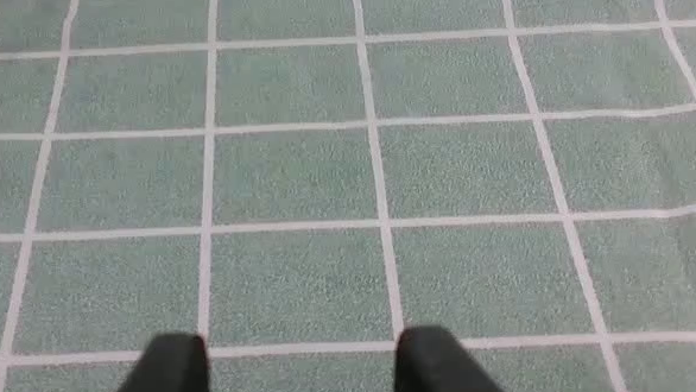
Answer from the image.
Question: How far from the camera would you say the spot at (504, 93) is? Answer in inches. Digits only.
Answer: 13.1

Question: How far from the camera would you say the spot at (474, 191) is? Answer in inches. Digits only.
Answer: 12.0

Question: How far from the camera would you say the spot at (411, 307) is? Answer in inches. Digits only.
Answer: 10.9

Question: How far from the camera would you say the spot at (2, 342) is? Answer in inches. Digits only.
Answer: 10.5

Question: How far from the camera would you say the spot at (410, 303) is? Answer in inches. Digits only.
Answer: 10.9

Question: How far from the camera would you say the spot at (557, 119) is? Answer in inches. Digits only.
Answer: 12.8

